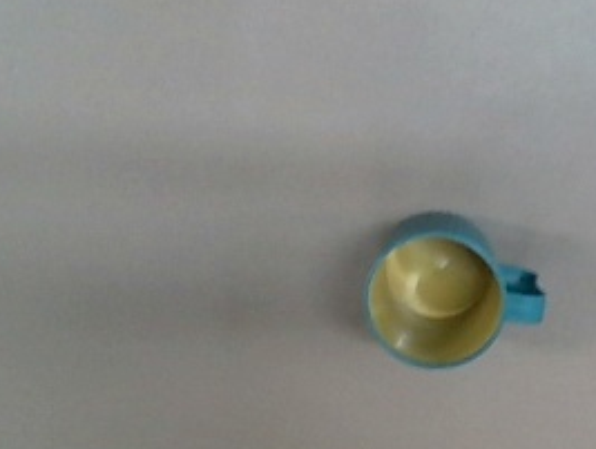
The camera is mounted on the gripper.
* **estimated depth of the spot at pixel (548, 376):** 57.9cm
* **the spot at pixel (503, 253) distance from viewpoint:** 56.9cm
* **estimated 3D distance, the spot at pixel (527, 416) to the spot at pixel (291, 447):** 17.0cm
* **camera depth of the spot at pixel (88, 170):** 61.4cm
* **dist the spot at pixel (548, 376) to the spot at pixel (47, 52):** 39.5cm
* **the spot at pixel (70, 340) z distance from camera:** 64.0cm
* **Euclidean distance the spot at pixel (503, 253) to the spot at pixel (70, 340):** 30.7cm
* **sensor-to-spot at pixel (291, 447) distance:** 62.4cm
